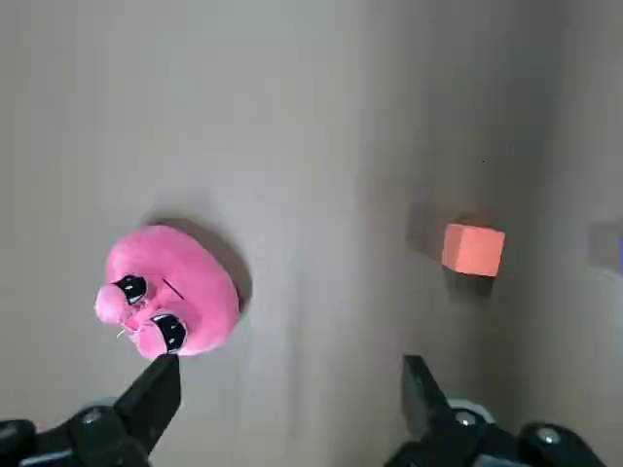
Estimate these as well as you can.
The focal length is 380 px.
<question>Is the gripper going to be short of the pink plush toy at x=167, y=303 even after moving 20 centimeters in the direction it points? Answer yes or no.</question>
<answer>yes</answer>
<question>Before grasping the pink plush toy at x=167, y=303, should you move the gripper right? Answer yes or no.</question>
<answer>no</answer>
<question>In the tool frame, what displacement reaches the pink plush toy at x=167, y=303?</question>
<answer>left: 16.9 centimeters; down: 6.2 centimeters; forward: 28.3 centimeters</answer>
